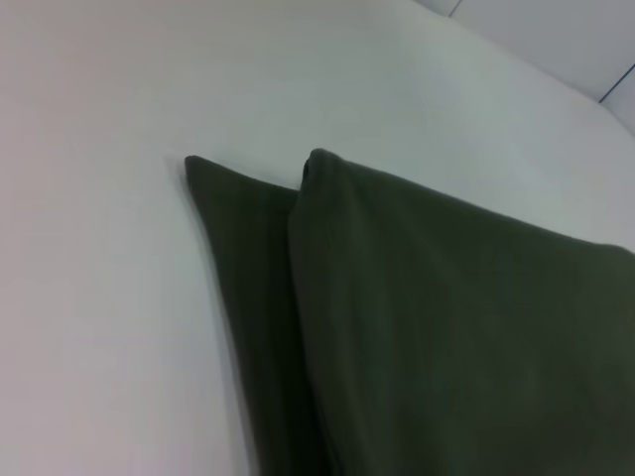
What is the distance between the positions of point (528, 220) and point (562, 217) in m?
0.068

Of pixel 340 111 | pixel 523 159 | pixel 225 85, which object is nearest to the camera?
pixel 225 85

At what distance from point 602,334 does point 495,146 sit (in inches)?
9.49

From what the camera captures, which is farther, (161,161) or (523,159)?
(523,159)

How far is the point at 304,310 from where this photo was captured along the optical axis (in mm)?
270

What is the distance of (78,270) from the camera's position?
228 millimetres

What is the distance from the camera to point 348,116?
46.5 cm

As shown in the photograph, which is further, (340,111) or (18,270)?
(340,111)

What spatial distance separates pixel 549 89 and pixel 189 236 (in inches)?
32.54

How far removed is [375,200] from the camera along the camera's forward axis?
38.4 cm

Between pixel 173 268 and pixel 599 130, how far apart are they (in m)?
0.853

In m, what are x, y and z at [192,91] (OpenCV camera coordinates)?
(-0.071, -0.091, 0.367)

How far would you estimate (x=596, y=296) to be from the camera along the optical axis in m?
0.465

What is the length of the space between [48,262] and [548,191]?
1.604 ft

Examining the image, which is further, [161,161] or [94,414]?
[161,161]

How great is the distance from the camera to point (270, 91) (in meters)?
0.422

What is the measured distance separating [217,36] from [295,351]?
27.9 centimetres

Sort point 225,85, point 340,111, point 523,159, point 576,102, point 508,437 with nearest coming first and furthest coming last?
point 508,437, point 225,85, point 340,111, point 523,159, point 576,102

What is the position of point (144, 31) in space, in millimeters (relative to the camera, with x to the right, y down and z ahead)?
(-106, -135, 389)

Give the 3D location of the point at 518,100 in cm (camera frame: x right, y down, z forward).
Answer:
(27.0, -18.5, 79.3)

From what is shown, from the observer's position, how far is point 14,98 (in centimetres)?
27.8

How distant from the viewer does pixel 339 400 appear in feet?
0.792

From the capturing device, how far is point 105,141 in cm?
29.0
